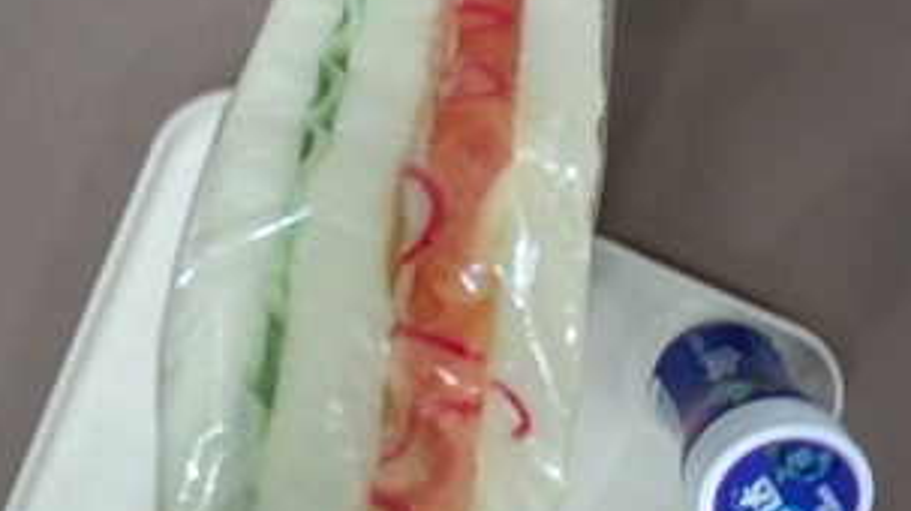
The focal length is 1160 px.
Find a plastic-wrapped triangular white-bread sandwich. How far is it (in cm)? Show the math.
Pixel: (371, 338)
Opposite edges: (163, 393), (570, 435)
Apparent span = √((570 - 163)² + (435 - 393)²) = 409 px
True span ≈ 4.6 cm
Depth = focal length × true span / apparent span = 1160 × 4.6 / 409 = 13.0 cm
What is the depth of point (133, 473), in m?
0.44
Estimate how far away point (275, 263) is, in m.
0.14
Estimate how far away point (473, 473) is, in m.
0.12
